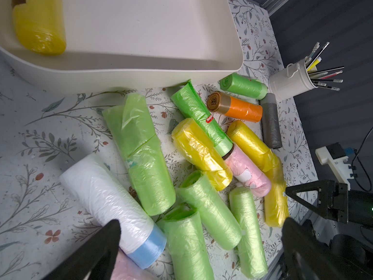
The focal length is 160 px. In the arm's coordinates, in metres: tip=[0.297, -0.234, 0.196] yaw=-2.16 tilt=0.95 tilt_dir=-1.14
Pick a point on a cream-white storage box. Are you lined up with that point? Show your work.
Cream-white storage box: at (119, 76)
Going straight down, the gripper lands at: (134, 206)
Gap right in the image ≈ -0.041 m
Gap up in the image ≈ 0.143 m
Image right, in the arm's axes = (cos(yaw), sin(yaw)) = (cos(-2.16), sin(-2.16)) = (-0.556, -0.831)
Image up, in the arm's axes = (-sin(yaw), cos(yaw)) = (0.831, -0.556)
Move = gap right × image right + gap up × image up = -0.041 × (-0.556, -0.831) + 0.143 × (0.831, -0.556) = (0.142, -0.045) m
New position = tip + move = (0.297, -0.234) + (0.142, -0.045) = (0.439, -0.279) m
Length of the move = √(0.142² + (-0.045)²) = 0.149 m
Lined up (within 0.02 m)? 0.149 ≥ 0.02, so no
